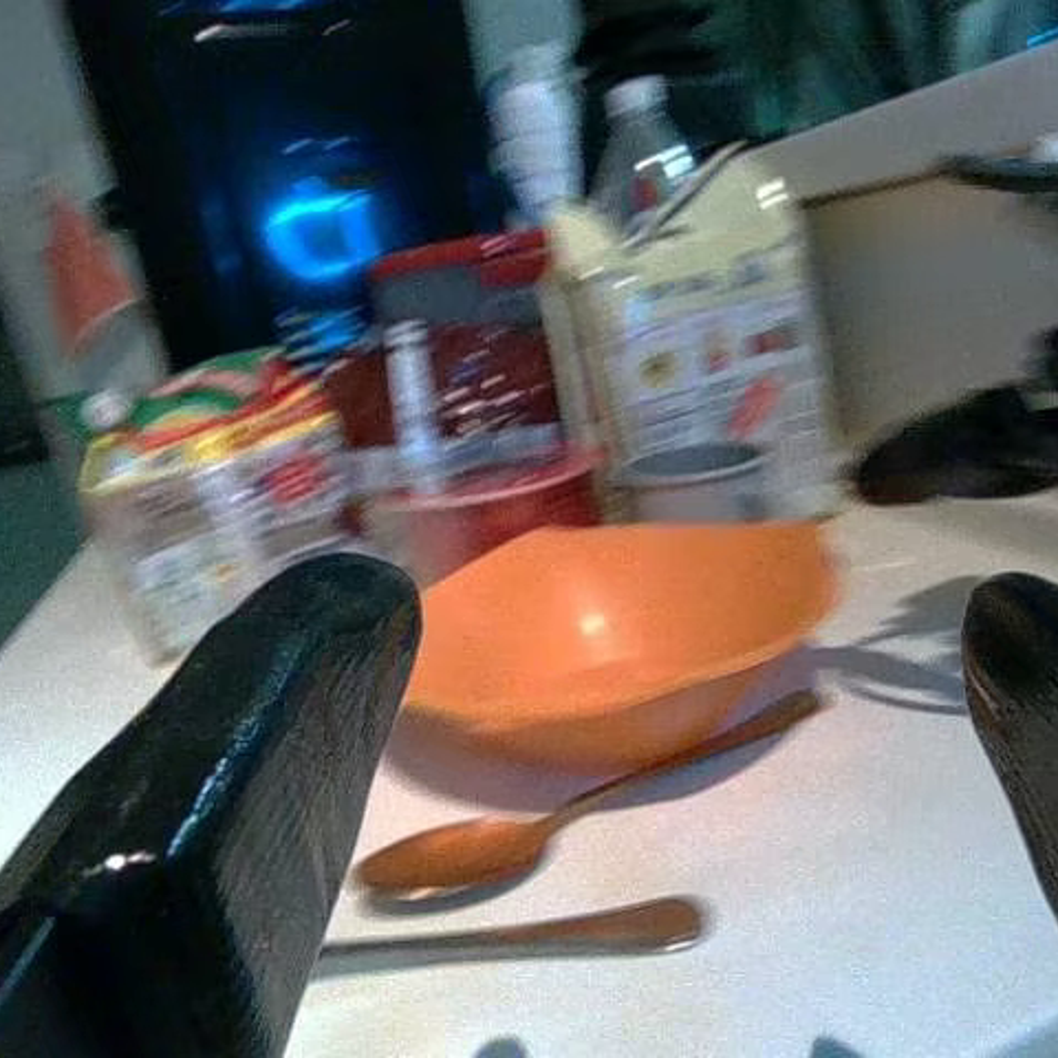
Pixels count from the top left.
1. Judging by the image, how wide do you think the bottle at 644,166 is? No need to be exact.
6 cm
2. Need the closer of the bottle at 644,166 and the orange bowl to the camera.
the orange bowl
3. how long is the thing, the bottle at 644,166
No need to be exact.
10 cm
